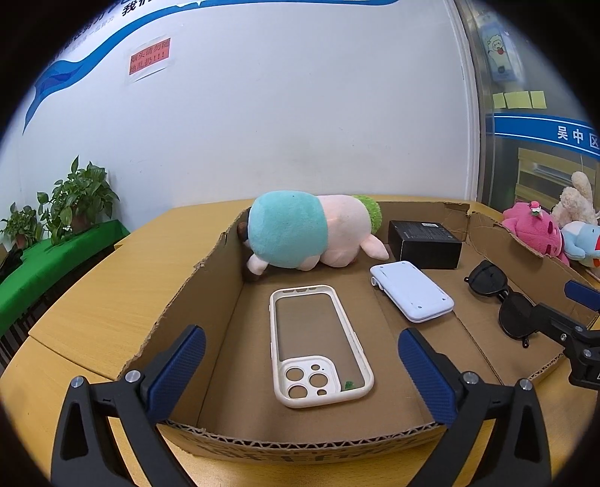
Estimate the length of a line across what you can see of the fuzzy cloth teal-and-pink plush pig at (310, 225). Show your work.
True size ≈ 9.5 cm
Opposite edges: (307, 193), (315, 265)
Apparent size = √((315 - 307)² + (265 - 193)²) = 72 px
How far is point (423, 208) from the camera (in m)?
0.38
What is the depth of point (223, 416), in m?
0.13
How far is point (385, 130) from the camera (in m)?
0.70
